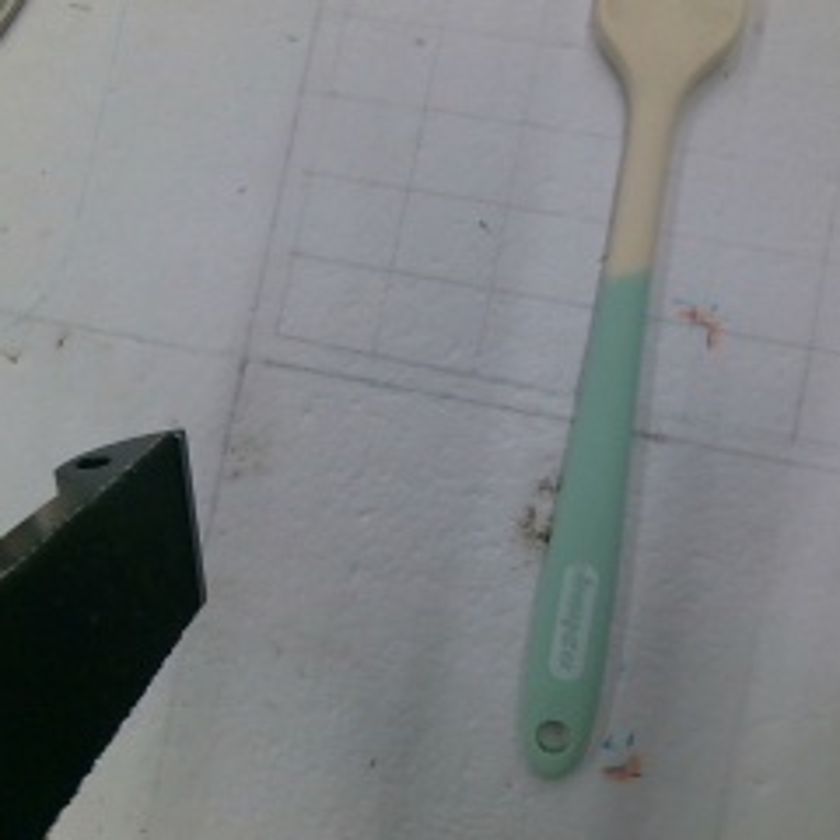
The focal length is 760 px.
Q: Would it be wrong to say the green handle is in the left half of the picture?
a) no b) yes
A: b
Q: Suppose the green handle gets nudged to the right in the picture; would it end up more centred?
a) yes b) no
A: b
